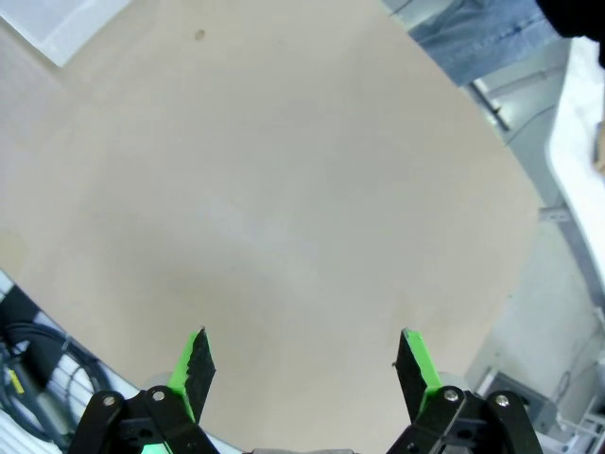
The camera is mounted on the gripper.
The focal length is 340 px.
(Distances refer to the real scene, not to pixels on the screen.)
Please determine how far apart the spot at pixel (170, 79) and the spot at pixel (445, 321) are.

about 18.7 inches

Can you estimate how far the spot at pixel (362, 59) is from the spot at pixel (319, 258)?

about 10.6 inches

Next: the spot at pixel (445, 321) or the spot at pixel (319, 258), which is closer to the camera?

the spot at pixel (319, 258)

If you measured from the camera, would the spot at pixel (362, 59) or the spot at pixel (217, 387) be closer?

the spot at pixel (217, 387)

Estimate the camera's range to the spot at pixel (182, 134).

about 13.5 inches

